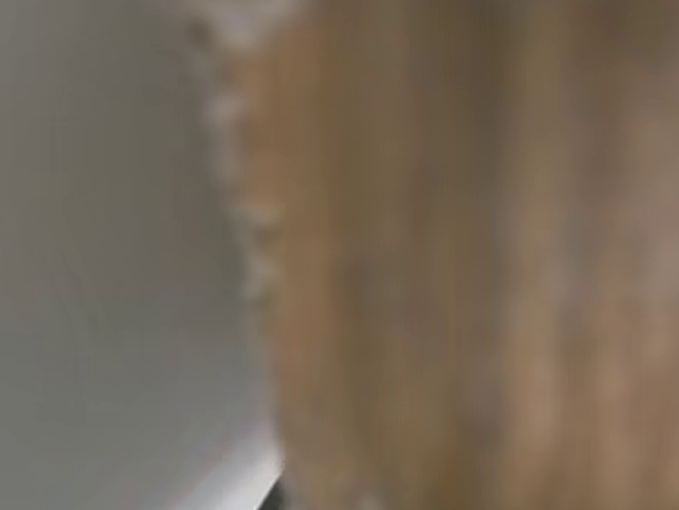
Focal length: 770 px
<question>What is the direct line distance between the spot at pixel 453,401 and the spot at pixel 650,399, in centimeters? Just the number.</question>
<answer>1.7</answer>
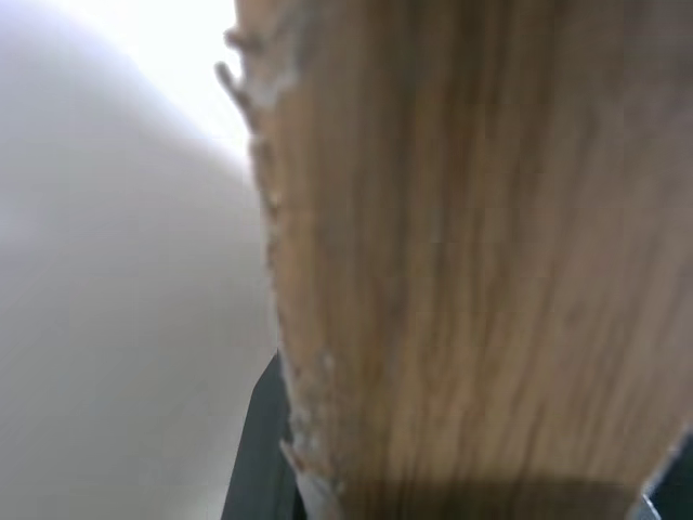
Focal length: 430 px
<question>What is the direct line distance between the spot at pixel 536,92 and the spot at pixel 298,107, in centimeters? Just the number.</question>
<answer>2.3</answer>
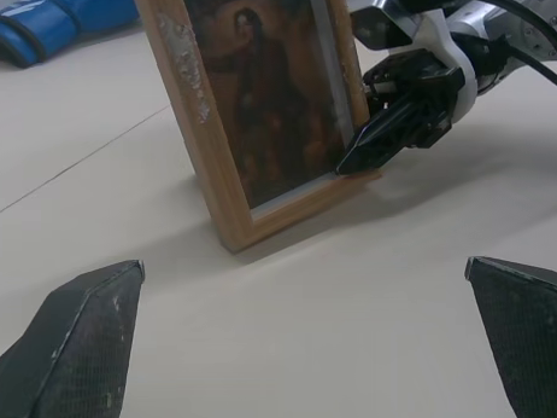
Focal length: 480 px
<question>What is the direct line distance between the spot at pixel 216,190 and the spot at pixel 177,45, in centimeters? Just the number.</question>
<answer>7.5</answer>
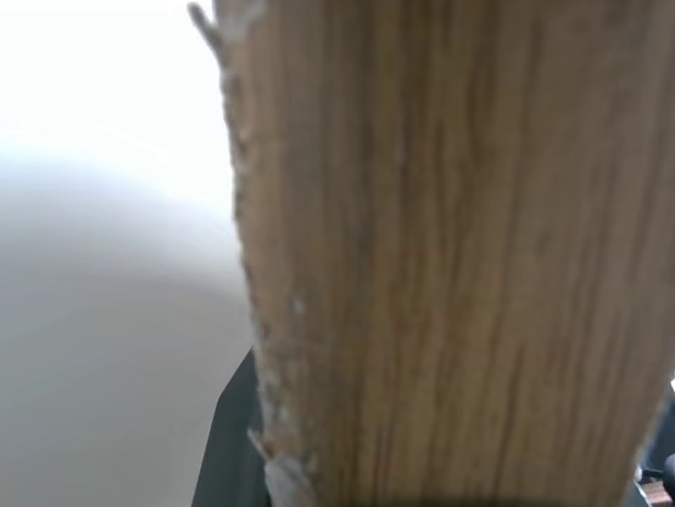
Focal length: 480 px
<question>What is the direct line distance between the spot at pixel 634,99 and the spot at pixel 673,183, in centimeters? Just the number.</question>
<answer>0.9</answer>
